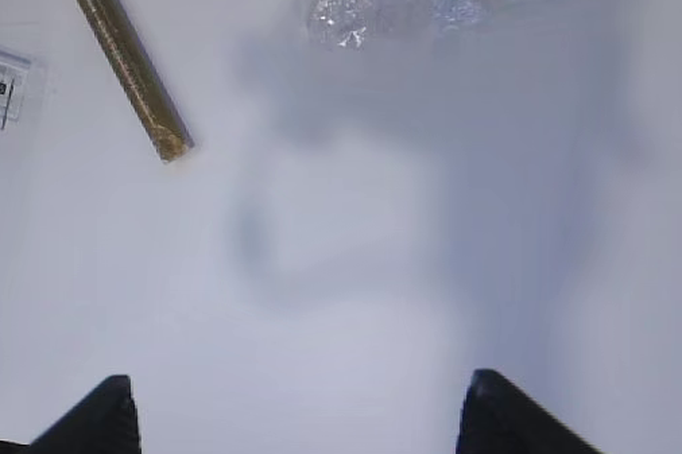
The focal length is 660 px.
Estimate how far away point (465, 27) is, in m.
0.290
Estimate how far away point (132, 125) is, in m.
0.316
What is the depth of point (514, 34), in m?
0.288
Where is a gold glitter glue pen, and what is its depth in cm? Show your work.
Pixel: (151, 93)
Opposite edges: (110, 60), (140, 45)
Size in pixels = sqrt((140 - 110)**2 + (60 - 45)**2) = 34 px
Physical size ~ 1.5 cm
Depth = focal length * physical size / size in pixels = 660 * 1.5 / 34 = 29.1 cm
